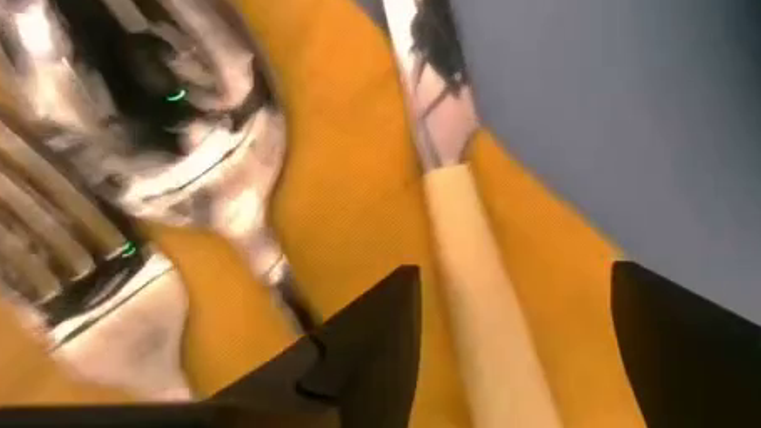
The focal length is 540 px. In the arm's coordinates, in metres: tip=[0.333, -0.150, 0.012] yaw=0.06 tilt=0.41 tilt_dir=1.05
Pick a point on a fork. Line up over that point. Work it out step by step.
Fork: at (22, 214)
Going straight down, the gripper lands at: (510, 279)
Gap right in the image ≈ -0.086 m
Gap up in the image ≈ 0.015 m
Image right, in the arm's axes = (cos(yaw), sin(yaw)) = (cos(0.06), sin(0.06)) = (0.998, 0.060)
Image up, in the arm's axes = (-sin(yaw), cos(yaw)) = (-0.060, 0.998)
Move = gap right × image right + gap up × image up = -0.086 × (0.998, 0.060) + 0.015 × (-0.060, 0.998) = (-0.087, 0.010) m
Goal = tip + move = (0.333, -0.150) + (-0.087, 0.010) = (0.246, -0.140) m
Length of the move = √((-0.087)² + 0.010²) = 0.088 m
Lined up before the move (within 0.02 m)? 0.088 ≥ 0.02, so no
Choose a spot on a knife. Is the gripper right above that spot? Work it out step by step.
Knife: at (442, 166)
Going straight down, the gripper lands at: (510, 279)
Gap right in the image ≈ -0.014 m
Gap up in the image ≈ 0.023 m
Image right, in the arm's axes = (cos(yaw), sin(yaw)) = (cos(0.06), sin(0.06)) = (0.998, 0.060)
Image up, in the arm's axes = (-sin(yaw), cos(yaw)) = (-0.060, 0.998)
Move = gap right × image right + gap up × image up = -0.014 × (0.998, 0.060) + 0.023 × (-0.060, 0.998) = (-0.015, 0.022) m
Goal = tip + move = (0.333, -0.150) + (-0.015, 0.022) = (0.318, -0.128) m
Length of the move = √((-0.015)² + 0.022²) = 0.027 m
Lined up (within 0.02 m)? 0.027 ≥ 0.02, so no
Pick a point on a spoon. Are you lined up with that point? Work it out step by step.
Spoon: at (121, 64)
Going straight down, the gripper lands at: (510, 279)
Gap right in the image ≈ -0.072 m
Gap up in the image ≈ 0.041 m
Image right, in the arm's axes = (cos(yaw), sin(yaw)) = (cos(0.06), sin(0.06)) = (0.998, 0.060)
Image up, in the arm's axes = (-sin(yaw), cos(yaw)) = (-0.060, 0.998)
Move = gap right × image right + gap up × image up = -0.072 × (0.998, 0.060) + 0.041 × (-0.060, 0.998) = (-0.074, 0.037) m
Goal = tip + move = (0.333, -0.150) + (-0.074, 0.037) = (0.259, -0.113) m
Length of the move = √((-0.074)² + 0.037²) = 0.083 m
Lined up (within 0.02 m)? 0.083 ≥ 0.02, so no
